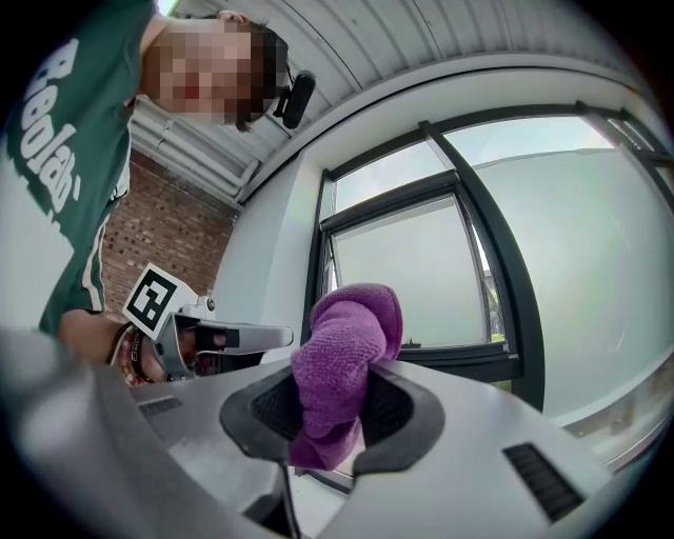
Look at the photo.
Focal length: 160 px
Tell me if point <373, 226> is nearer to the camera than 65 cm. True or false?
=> False
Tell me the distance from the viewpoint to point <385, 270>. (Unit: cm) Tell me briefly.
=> The range from the camera to point <385, 270> is 88.2 cm.
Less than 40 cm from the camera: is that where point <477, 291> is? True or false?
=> False
